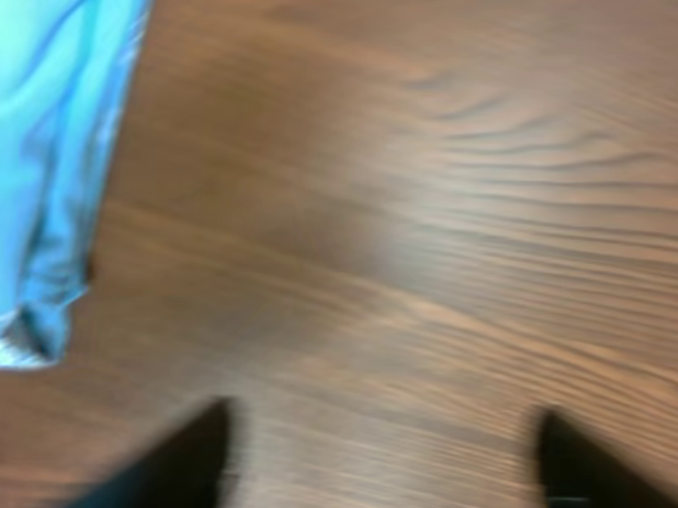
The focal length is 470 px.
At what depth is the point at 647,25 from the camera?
0.241 meters

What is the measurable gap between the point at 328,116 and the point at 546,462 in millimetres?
204

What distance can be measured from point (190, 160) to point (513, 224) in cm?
18.0

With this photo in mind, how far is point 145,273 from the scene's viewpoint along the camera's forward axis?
263 mm

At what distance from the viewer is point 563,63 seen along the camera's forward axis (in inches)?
9.64

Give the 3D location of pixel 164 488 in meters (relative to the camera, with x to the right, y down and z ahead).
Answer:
(-0.025, 0.035, 0.071)

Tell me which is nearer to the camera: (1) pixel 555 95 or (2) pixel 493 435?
(1) pixel 555 95

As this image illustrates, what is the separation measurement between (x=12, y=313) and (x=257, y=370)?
0.120 metres

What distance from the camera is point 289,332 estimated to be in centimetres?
26.9

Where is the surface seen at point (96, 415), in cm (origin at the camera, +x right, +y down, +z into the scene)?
(-13.6, 9.2, 27.7)

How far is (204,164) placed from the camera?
0.254 metres

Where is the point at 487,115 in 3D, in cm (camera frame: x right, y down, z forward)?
(8.2, -7.6, 24.9)

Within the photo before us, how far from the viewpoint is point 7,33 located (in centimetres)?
21.3

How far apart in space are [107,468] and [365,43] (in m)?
0.280

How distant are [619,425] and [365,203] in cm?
21.7

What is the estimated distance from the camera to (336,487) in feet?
0.938

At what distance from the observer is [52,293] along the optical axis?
0.797 feet

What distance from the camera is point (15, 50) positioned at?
216mm

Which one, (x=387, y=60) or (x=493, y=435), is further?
(x=493, y=435)

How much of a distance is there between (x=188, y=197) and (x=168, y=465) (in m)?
0.202

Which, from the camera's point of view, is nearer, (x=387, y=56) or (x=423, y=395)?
(x=387, y=56)
